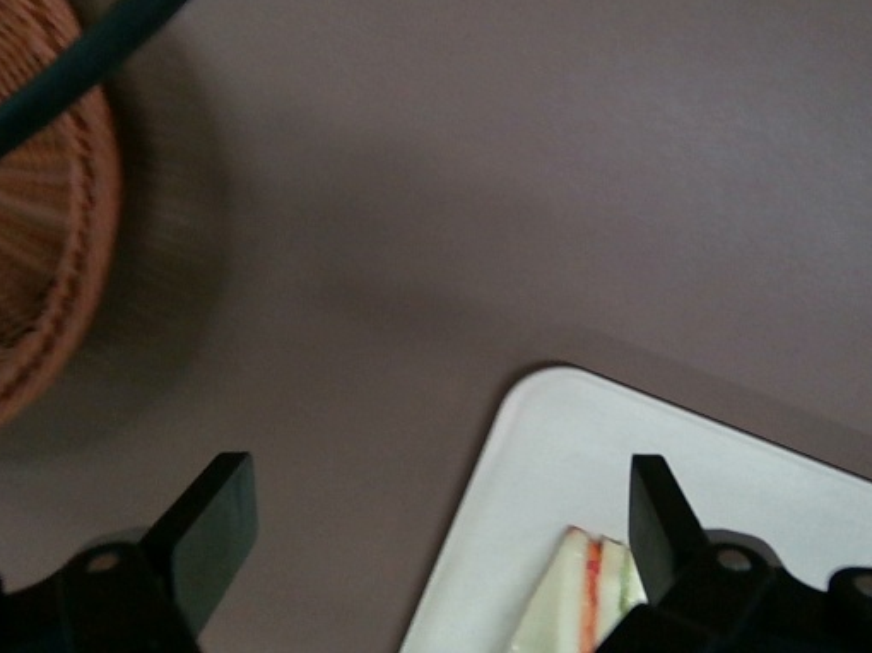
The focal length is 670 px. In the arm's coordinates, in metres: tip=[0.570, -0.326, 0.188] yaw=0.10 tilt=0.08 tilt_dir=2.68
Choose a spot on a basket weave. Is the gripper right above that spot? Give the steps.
Basket weave: pixel (31, 229)
Going straight down, the gripper lands at: (495, 306)
Gap right in the picture ≈ -0.239 m
Gap up in the picture ≈ 0.042 m
Picture right, in the arm's axes = (cos(yaw), sin(yaw)) = (cos(0.10), sin(0.10)) = (0.995, 0.100)
Picture up, in the arm's axes = (-sin(yaw), cos(yaw)) = (-0.100, 0.995)
Move = gap right × picture right + gap up × picture up = -0.239 × (0.995, 0.100) + 0.042 × (-0.100, 0.995) = (-0.242, 0.018) m
Goal = tip + move = (0.570, -0.326) + (-0.242, 0.018) = (0.328, -0.308) m
Distance to move = √((-0.242)² + 0.018²) = 0.243 m
Lined up (within 0.02 m)? 0.243 ≥ 0.02, so no
